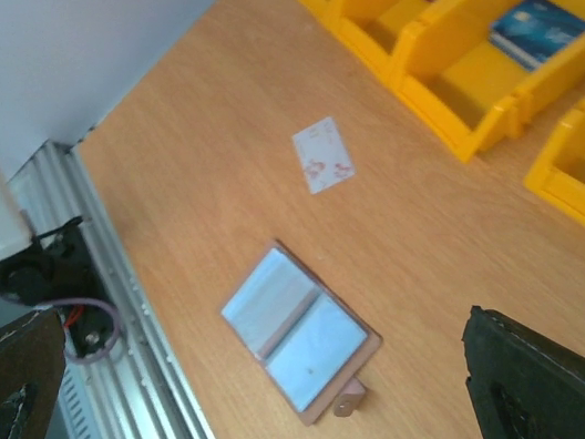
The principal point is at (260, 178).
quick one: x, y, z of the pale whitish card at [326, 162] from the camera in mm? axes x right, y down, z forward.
(75, -19, 496)
